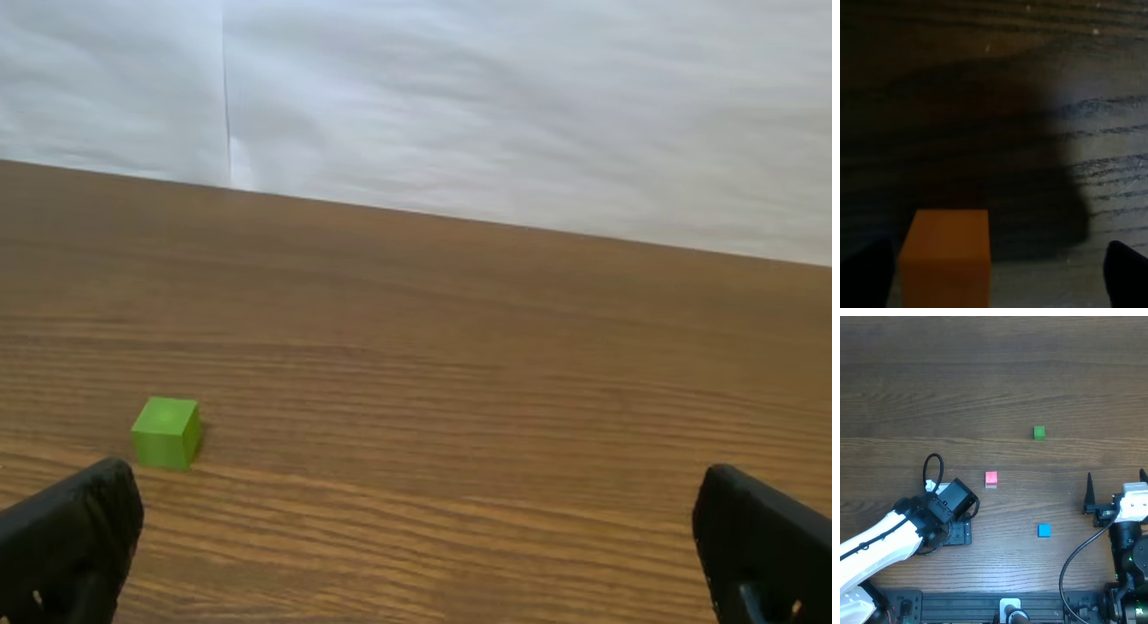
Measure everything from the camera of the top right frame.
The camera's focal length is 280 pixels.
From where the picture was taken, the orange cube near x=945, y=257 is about 7.5 centimetres away.
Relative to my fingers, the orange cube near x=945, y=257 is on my left.
